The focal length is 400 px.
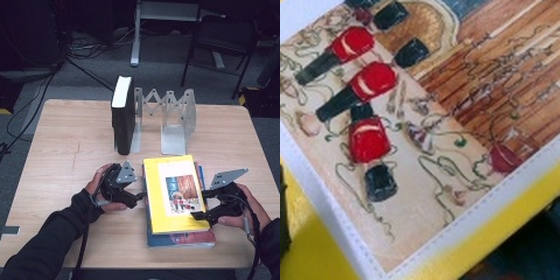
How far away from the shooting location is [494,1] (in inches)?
5.05

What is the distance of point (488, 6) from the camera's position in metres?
0.127

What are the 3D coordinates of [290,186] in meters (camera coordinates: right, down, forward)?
(-0.034, 0.012, 0.102)

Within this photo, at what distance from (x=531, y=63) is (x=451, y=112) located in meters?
0.027

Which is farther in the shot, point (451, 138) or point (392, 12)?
point (392, 12)

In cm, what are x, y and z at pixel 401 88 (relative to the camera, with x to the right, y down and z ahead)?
(-0.6, -1.5, 11.8)

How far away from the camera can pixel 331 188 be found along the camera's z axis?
0.344 ft

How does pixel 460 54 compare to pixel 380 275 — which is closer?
pixel 380 275

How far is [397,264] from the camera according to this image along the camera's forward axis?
85mm

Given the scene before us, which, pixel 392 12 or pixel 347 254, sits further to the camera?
pixel 392 12

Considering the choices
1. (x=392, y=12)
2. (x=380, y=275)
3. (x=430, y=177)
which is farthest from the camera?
(x=392, y=12)

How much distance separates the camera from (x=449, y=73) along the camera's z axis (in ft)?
0.388

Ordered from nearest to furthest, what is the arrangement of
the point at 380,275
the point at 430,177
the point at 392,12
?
the point at 380,275, the point at 430,177, the point at 392,12

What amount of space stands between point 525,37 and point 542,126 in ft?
0.097

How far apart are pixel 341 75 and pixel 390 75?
1.5 centimetres

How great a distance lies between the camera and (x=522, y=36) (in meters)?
0.121

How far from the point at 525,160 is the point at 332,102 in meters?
0.057

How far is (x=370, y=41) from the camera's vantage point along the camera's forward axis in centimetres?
12.7

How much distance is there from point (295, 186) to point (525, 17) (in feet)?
0.270

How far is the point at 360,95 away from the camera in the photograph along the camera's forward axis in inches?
4.65

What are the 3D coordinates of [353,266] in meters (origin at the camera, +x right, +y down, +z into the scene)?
(-0.014, 0.027, 0.083)

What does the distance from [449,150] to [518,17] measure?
0.048m

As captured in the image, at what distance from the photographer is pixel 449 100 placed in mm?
114
